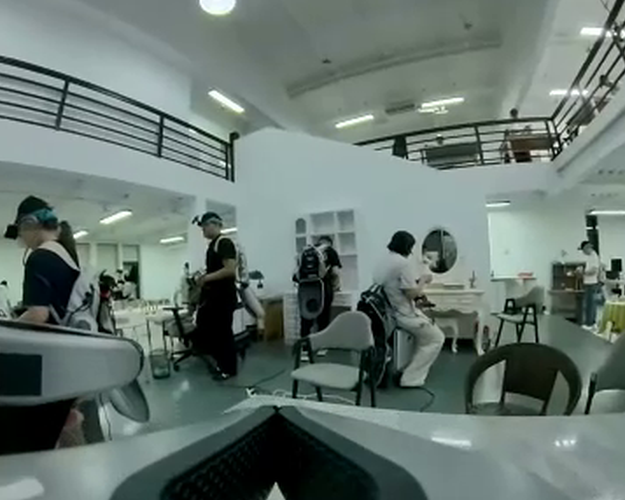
**Question:** For this image, determine the depth of the surface at 198,259. (in centimeters) No need to be exact. Digits only.
**Answer:** 383

**Question:** Compare the depth of the surface at 265,53 and the surface at 254,326. Which is farther?
**Answer:** surface at 265,53

**Question:** Which one is more in the foreground, the surface at 365,277 or the surface at 216,55?
**Answer:** surface at 365,277

**Question:** Determine whether the surface at 186,63 is located at a distance greater than 200 cm from the camera.
**Answer:** Yes

**Question:** Let me know the depth of the surface at 324,210. (in centimeters) No need to be exact. Digits only.
**Answer:** 374

**Question:** Give an estimate of the distance between the surface at 324,210 and the surface at 198,259. (in centimeters) No need to be exact. Digits only.
**Answer:** 203

